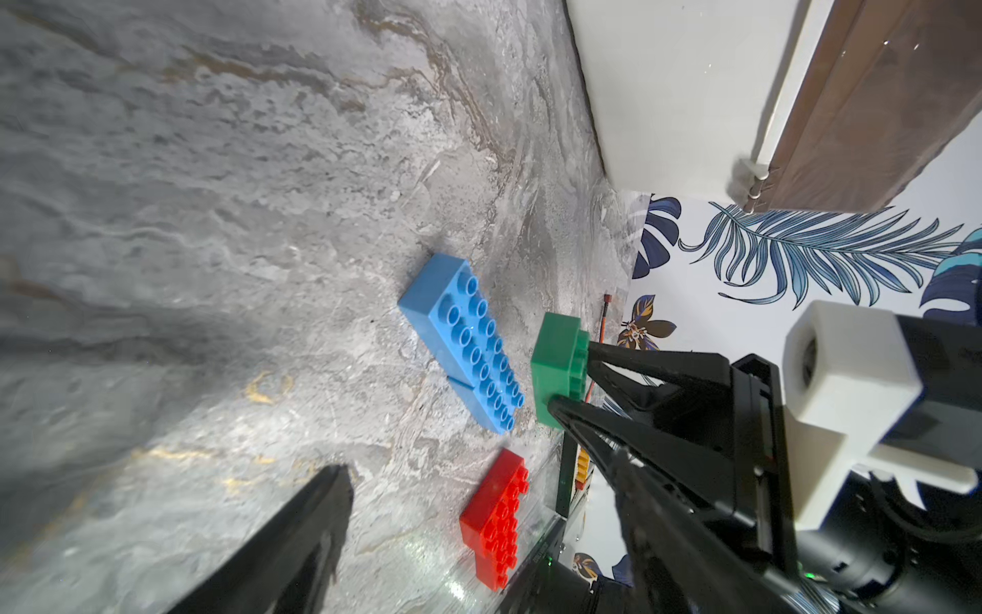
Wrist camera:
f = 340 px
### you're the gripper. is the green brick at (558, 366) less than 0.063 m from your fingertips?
Nope.

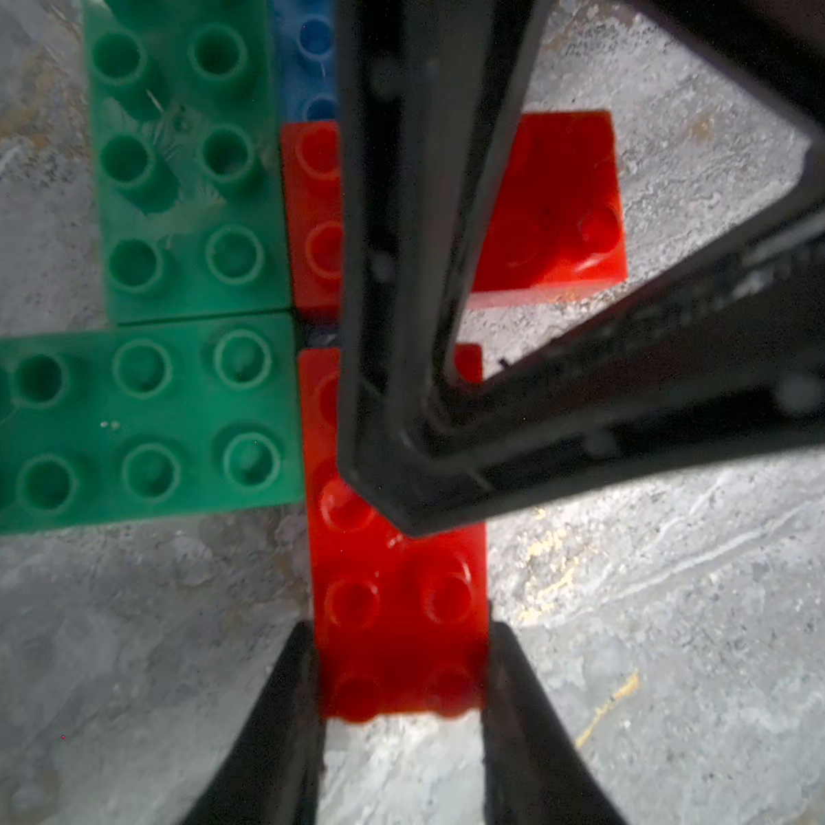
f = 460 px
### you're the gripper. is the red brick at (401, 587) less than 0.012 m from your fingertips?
Nope.

